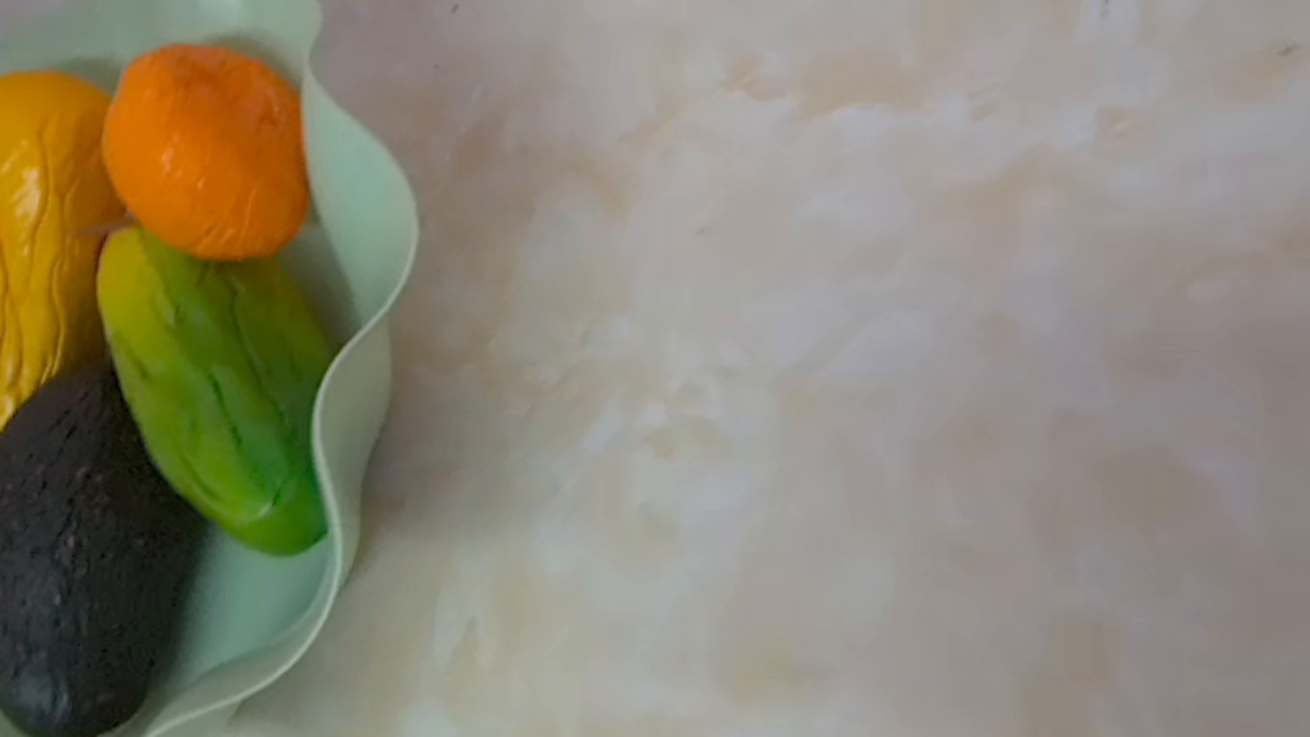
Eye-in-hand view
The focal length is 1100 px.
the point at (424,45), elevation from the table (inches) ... 0.0
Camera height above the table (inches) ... 8.6
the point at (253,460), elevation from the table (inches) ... 1.8
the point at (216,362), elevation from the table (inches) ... 1.9
